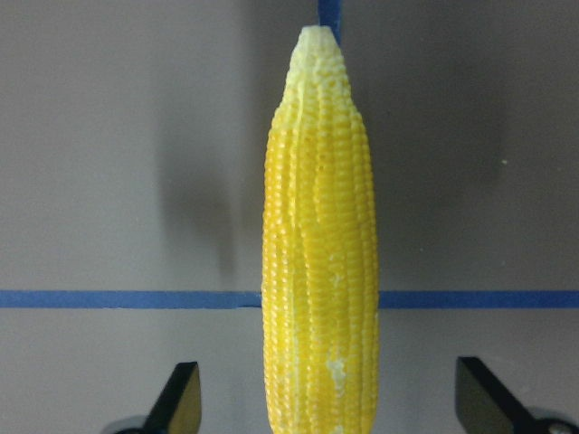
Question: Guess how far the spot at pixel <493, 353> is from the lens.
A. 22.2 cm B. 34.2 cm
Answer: A

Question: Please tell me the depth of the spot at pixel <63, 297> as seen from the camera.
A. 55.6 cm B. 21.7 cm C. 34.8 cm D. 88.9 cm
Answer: B

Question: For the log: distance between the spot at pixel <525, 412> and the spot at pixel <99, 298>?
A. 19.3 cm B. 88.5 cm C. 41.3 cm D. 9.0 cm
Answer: A

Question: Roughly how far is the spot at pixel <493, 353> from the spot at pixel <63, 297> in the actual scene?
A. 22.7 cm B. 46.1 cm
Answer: A

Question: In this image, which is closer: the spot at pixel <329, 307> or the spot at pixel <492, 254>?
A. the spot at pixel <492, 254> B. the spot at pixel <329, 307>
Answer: B

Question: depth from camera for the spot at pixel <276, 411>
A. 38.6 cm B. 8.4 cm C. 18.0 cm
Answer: C

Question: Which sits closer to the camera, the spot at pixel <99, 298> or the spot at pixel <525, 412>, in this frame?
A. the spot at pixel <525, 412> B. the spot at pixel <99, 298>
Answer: A

